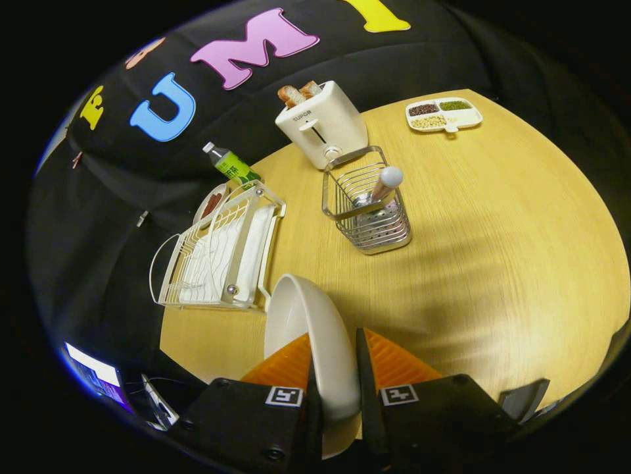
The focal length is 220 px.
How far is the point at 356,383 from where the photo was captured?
77mm

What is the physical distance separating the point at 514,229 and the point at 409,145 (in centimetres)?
25.5

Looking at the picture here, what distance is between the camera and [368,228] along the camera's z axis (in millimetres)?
230

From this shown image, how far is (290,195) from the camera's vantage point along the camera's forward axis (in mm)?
460

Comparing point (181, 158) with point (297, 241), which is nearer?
point (297, 241)

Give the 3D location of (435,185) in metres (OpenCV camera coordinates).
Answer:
(0.163, -0.085, 0.257)

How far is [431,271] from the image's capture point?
0.203 m

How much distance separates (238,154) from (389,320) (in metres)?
0.812

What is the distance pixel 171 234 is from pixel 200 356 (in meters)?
0.880

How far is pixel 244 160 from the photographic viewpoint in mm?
770

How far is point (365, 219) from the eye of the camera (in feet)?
0.724

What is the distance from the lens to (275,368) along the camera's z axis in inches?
3.39

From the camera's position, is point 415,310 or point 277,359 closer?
point 277,359

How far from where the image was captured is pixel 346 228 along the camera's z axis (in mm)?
230

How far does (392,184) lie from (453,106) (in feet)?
1.272

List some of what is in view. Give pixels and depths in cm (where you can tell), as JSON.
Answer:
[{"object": "basket", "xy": [369, 207], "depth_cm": 19.3}, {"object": "dish rack", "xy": [218, 257], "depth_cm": 49.2}, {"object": "plain white plate", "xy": [310, 329]}, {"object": "table", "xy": [474, 263], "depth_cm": 17.6}, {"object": "spoon", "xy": [386, 183], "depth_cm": 13.9}]

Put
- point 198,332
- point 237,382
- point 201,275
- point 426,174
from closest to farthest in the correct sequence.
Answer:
point 237,382 → point 426,174 → point 198,332 → point 201,275

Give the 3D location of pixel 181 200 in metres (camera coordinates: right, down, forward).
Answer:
(-0.703, -0.221, 0.952)
